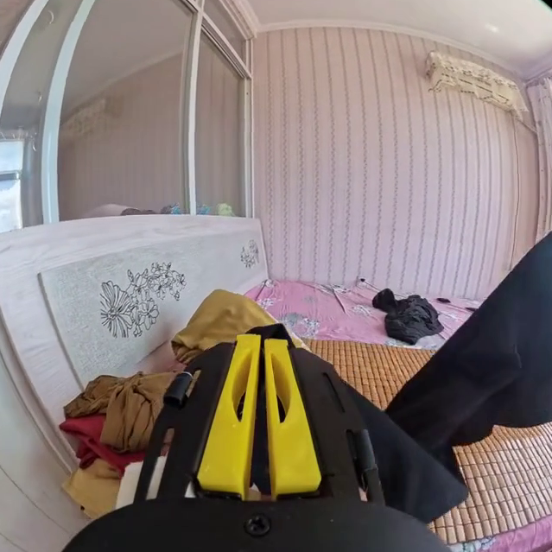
[request] How much farther into the scene does pixel (x=285, y=212) lie than pixel (x=117, y=242) in meters?
[reply] 1.61
[request] How far is pixel (x=345, y=253) from me, looking through this camera in meters?
[reply] 2.27
[request] Quick one: depth of pixel (x=315, y=251) in meters?
[reply] 2.32
